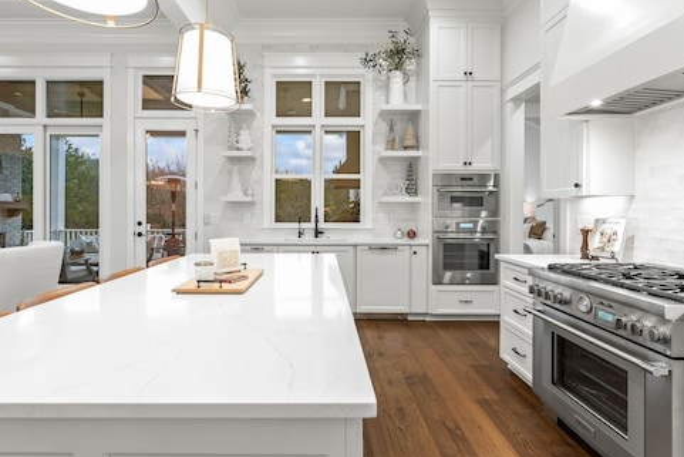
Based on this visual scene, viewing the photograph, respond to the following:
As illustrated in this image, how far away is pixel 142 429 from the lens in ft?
2.60

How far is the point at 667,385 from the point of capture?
1.67 meters

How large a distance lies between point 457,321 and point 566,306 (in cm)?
255

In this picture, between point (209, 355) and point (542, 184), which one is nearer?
point (209, 355)

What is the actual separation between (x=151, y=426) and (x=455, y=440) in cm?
193

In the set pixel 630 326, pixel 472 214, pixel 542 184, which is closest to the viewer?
pixel 630 326

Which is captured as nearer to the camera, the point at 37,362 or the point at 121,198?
the point at 37,362

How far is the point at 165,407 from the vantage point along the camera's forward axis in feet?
2.53

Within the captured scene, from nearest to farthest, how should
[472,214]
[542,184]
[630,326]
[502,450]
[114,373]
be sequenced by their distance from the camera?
[114,373]
[630,326]
[502,450]
[542,184]
[472,214]

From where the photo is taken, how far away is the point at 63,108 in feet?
16.3

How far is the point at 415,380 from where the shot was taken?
3.11 metres

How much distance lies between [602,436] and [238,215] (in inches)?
161

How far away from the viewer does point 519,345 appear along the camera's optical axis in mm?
3013

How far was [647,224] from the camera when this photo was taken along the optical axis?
2.59 metres

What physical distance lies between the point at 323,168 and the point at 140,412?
4.54 metres

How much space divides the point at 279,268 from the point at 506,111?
320 cm

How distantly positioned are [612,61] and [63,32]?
5503mm

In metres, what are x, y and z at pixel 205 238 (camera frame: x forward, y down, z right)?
(5.13, 0.11, -1.62)

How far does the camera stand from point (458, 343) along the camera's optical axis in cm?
396

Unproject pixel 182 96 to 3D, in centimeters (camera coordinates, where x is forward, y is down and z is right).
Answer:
(228, -71, -85)

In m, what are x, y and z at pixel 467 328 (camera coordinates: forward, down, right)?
(4.49, 1.00, 1.26)

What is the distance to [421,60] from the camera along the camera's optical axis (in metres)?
4.85

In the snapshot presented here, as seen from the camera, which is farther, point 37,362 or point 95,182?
point 95,182
